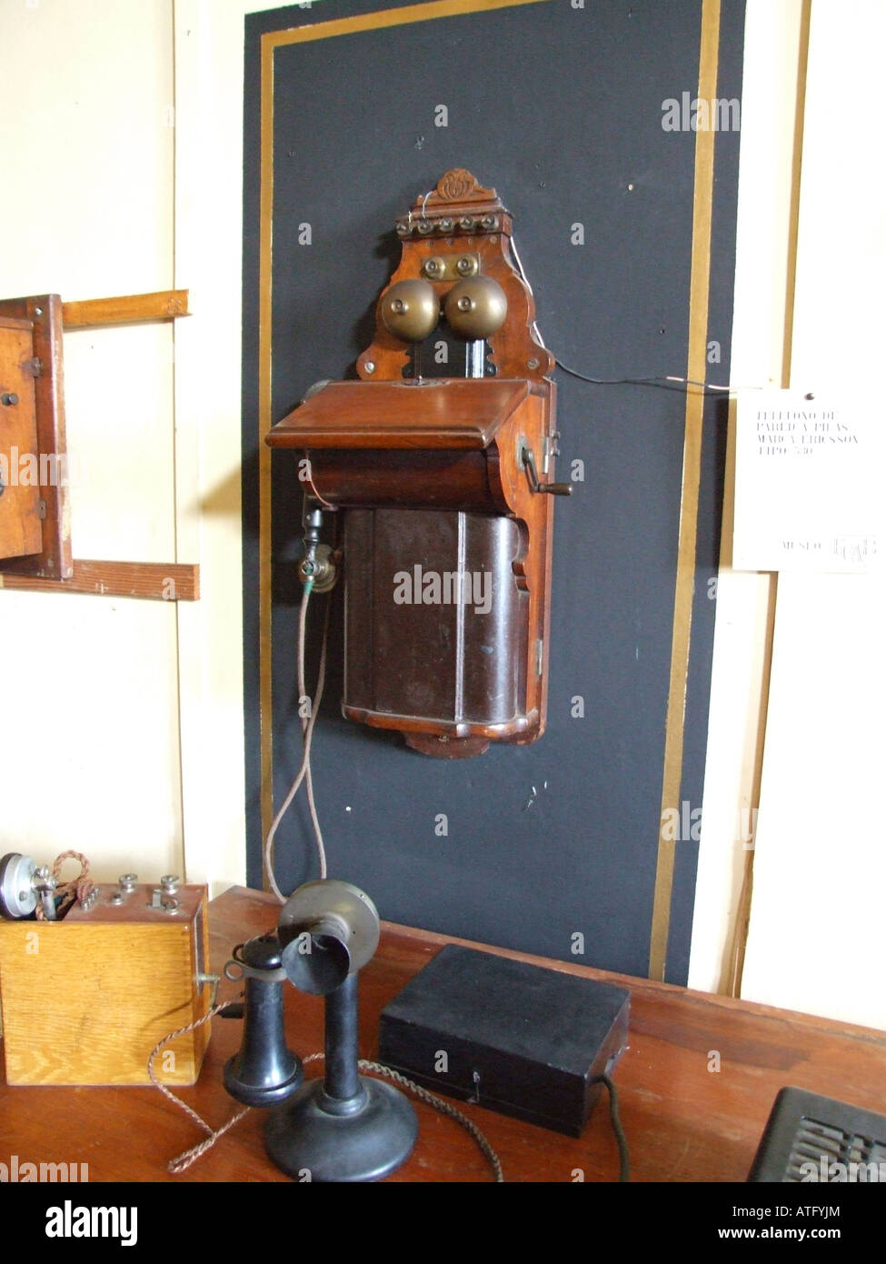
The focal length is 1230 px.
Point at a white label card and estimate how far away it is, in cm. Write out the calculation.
Location: (807, 482)
Edges: (805, 395), (808, 570)
Apparent size = √((808 − 805)² + (570 − 395)²) = 175 px
Actual size ≈ 18.8 cm
Depth = focal length × actual size / apparent size = 1230 × 18.8 / 175 = 132.1 cm
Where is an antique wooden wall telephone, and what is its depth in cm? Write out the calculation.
Location: (443, 485)
Edges: (439, 752), (443, 175)
Apparent size = √((443 − 439)² + (752 − 175)²) = 577 px
Actual size ≈ 63.6 cm
Depth = focal length × actual size / apparent size = 1230 × 63.6 / 577 = 135.6 cm
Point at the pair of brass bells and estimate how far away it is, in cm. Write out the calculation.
Location: (458, 307)
Edges: (379, 313), (507, 305)
Apparent size = √((507 − 379)² + (313 − 305)²) = 128 px
Actual size ≈ 14.3 cm
Depth = focal length × actual size / apparent size = 1230 × 14.3 / 128 = 137.4 cm
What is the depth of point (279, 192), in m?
1.522
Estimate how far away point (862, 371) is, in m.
1.284
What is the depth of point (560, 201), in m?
1.381
